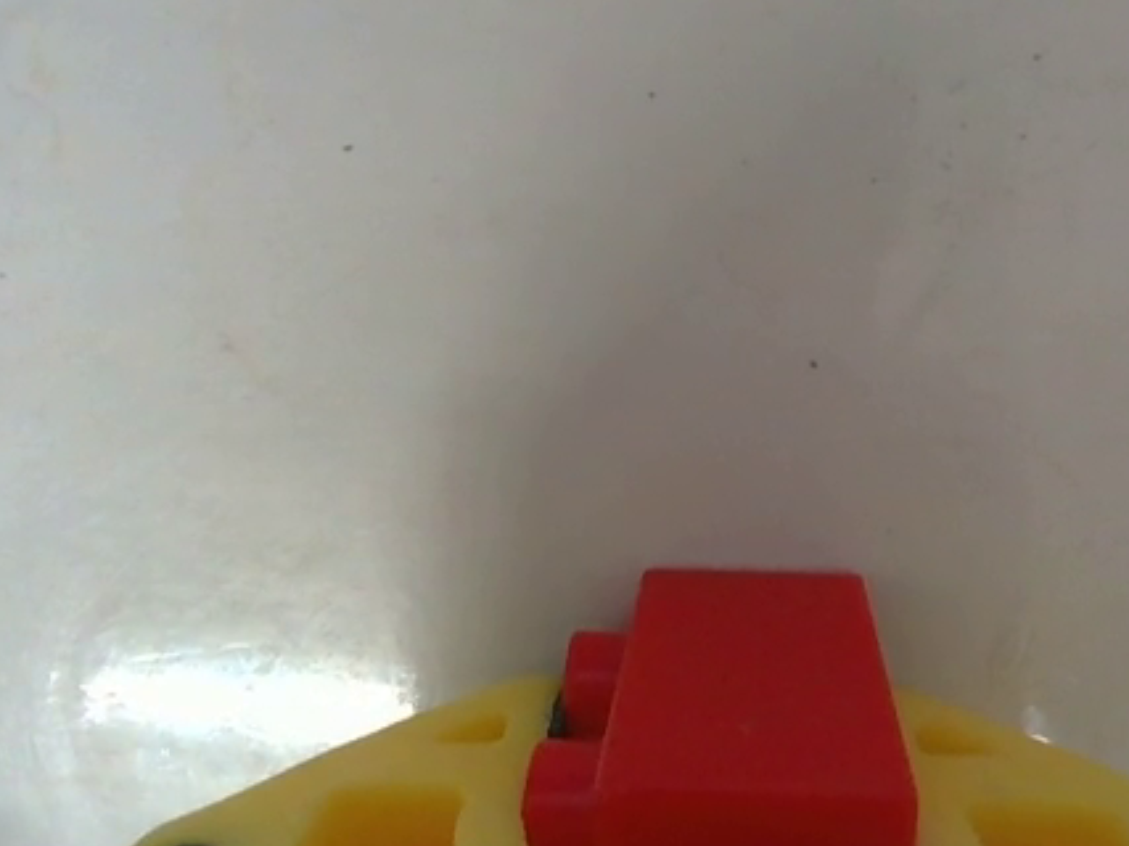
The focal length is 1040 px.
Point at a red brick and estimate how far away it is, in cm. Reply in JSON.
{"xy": [723, 768], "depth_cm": 6.1}
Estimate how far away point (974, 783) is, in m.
0.072
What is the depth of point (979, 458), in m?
0.088
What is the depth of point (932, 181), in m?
0.083
